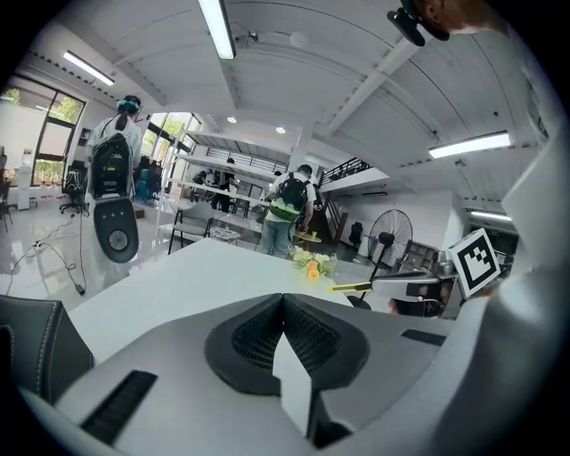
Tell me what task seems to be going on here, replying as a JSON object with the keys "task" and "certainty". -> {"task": "working at a table with grippers, possibly handling or arranging items there", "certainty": "low"}
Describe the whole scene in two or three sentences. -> A wide fisheye view shows a bright, open indoor workspace with strip lights on the ceiling, tall windows on the left and several people standing around. A pale table with a small bunch of flowers near its far edge lies beyond the dark gripper fingers in the foreground. On the right are another device with a black-and-white square marker and a large standing fan further back.
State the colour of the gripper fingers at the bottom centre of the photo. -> The gripper fingers are black.
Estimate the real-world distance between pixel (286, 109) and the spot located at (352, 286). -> 120.8 inches
